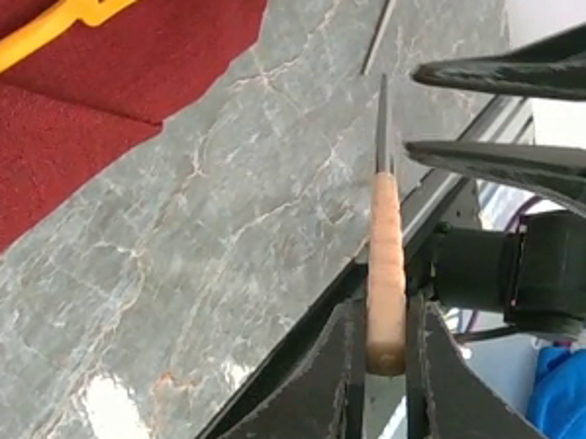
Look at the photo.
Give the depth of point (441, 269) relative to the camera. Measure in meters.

The depth is 0.563 m.

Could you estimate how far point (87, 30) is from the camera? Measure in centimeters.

Its depth is about 27.1 cm.

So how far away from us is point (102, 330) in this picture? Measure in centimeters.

Looks like 32.3 cm.

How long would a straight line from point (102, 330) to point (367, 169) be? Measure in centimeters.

Close to 23.7 cm.

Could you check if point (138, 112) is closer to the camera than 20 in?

yep

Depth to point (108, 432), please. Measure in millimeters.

329 mm, roughly.

